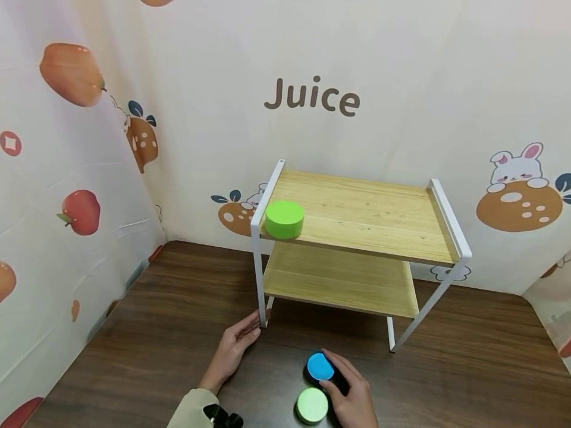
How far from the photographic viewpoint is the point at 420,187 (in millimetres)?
519

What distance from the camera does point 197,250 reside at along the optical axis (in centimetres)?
80.3

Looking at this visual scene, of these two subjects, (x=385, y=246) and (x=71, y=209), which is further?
(x=71, y=209)

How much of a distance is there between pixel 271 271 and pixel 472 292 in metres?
0.57

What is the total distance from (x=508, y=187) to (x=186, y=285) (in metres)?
0.74

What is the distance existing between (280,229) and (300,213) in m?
0.04

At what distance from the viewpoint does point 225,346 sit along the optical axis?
0.51 m

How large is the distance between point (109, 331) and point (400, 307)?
597mm

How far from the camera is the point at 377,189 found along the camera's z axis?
50.5 centimetres

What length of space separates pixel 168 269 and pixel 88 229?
244 mm

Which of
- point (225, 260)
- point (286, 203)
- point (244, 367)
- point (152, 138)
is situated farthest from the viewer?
point (225, 260)

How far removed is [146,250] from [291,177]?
456mm

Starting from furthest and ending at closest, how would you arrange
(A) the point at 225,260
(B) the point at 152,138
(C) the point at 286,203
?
(A) the point at 225,260 > (B) the point at 152,138 > (C) the point at 286,203

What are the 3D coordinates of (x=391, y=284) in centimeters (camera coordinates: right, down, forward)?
(20.7, 15.4, 53.5)

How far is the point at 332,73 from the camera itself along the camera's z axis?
17.55 inches

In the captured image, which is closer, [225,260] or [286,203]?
[286,203]

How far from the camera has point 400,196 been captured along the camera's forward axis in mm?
491

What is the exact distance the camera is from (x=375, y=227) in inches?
16.51

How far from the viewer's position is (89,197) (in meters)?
0.54

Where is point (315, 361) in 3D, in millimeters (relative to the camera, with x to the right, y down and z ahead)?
(57, 313, 525)

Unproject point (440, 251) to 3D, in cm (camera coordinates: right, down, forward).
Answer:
(22.1, 5.8, 38.7)

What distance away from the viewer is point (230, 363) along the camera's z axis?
493mm

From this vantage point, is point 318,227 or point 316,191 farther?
point 316,191
